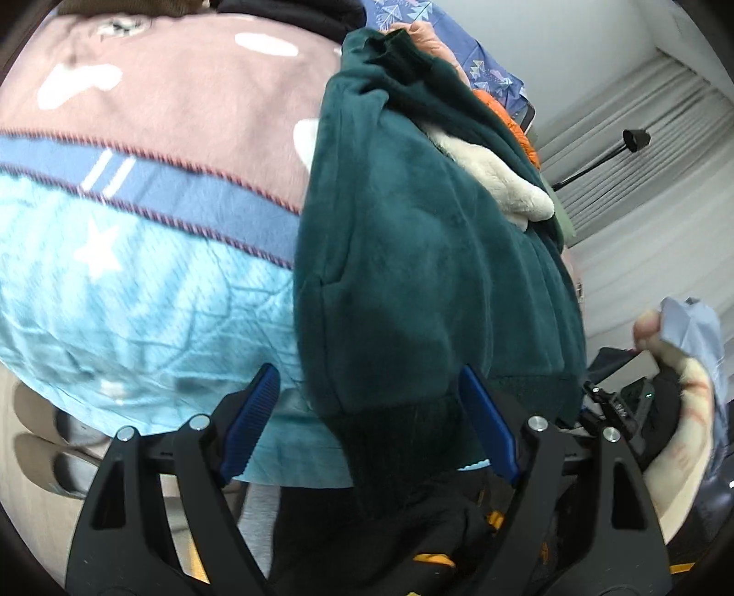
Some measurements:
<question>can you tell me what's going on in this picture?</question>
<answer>a two-fingered gripper is pointed at a bed with clothes and bedding piled on it, with more stuff on the floor and off to the right.</answer>
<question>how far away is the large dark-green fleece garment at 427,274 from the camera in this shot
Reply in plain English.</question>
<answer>Roughly 13.9 cm.</answer>
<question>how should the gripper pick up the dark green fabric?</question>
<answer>pinch a loose fold or edge and lift slowly so it doesn't drag other things along.</answer>
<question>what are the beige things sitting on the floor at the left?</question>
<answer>they look like a pair of slippers.</answer>
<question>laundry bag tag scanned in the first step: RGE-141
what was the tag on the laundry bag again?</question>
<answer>it was RGE-141</answer>
